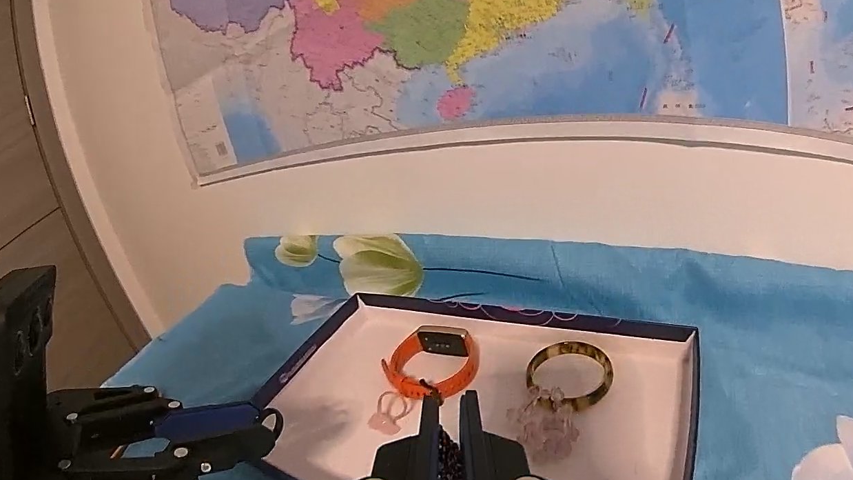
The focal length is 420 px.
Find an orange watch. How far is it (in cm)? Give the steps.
Location: (441, 341)
Opposite edges: (397, 392), (470, 336)
Apparent size = √((470 - 397)² + (392 - 336)²) = 92 px
Actual size ≈ 6.8 cm
Depth = focal length · actual size / apparent size = 420 · 6.8 / 92 = 31.0 cm
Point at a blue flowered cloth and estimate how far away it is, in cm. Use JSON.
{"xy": [805, 347], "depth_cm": 24.1}
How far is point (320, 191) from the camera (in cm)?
48.1
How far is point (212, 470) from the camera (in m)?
0.164
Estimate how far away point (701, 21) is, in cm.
20.6
